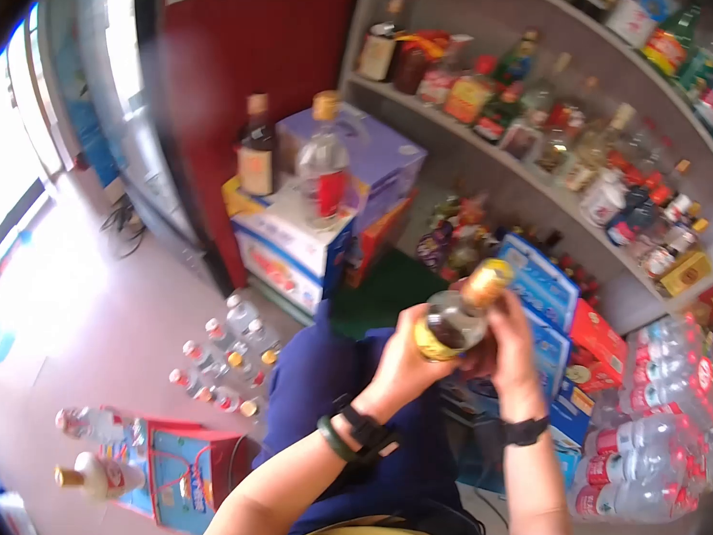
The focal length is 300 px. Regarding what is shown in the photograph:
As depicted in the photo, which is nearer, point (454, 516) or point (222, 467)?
point (454, 516)

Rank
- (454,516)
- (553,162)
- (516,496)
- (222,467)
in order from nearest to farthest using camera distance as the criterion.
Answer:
1. (516,496)
2. (454,516)
3. (222,467)
4. (553,162)

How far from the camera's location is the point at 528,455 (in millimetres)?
266

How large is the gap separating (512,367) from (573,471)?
1.871 feet

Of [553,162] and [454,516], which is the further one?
[553,162]

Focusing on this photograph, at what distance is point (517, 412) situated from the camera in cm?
29.1

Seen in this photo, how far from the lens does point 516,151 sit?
0.504 meters

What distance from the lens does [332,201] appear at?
1.518 ft

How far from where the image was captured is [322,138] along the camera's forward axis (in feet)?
1.279

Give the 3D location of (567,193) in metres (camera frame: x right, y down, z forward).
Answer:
(0.444, -0.168, 0.501)

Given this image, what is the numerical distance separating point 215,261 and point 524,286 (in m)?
0.734

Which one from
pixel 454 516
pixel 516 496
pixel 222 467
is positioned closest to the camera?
pixel 516 496

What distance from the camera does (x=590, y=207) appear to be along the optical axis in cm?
45.6

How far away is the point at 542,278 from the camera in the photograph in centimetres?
56.7

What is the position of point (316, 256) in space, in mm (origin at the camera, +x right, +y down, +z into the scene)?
(-72, -20, 534)

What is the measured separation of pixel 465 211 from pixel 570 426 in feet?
2.266

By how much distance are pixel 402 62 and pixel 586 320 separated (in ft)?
2.239

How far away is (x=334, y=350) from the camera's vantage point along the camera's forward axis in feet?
1.417

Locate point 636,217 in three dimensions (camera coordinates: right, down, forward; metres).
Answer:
(0.564, -0.118, 0.392)

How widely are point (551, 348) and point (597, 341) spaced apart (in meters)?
0.141

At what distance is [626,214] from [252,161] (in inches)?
28.64

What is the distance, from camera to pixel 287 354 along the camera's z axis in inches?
17.36
